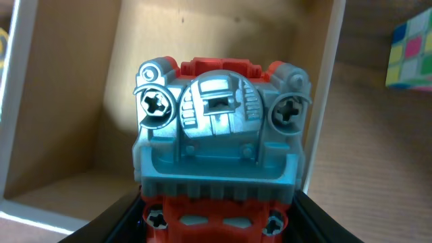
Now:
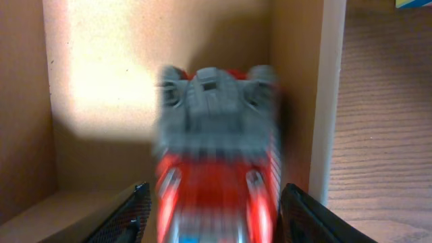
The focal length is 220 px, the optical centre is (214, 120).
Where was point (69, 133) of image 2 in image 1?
[113, 123]
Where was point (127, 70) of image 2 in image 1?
hidden
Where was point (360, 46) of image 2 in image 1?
[355, 108]
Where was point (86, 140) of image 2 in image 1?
[124, 132]
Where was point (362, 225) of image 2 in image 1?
out of view
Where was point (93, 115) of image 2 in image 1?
[136, 114]
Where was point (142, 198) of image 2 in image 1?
on the gripper
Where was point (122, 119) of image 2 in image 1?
hidden
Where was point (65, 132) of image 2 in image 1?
[110, 122]
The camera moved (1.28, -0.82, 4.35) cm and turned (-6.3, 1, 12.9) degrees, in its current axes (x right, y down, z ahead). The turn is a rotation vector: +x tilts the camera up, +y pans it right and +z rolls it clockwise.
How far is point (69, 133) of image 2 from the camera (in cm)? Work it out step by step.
Same point in image 1: (113, 123)
Lens distortion: small
With the camera's turn undone = (113, 123) rotated by (6.3, -1, -12.9) degrees = (109, 122)
Disparity in x = 109 - 69 = 40 px
Pixels from centre = 109 - 214 = -105 px
Depth = (focal length · move right - pixels from centre · move ahead) / disparity = (220 · 1.28 - (-105) · 4.35) / 40 = (281.6 - (-456.75)) / 40 = 738.35 / 40 = 18.5 cm
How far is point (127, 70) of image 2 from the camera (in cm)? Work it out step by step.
Same point in image 1: hidden, so can't triangulate
Estimated depth ≈ 17.3 cm
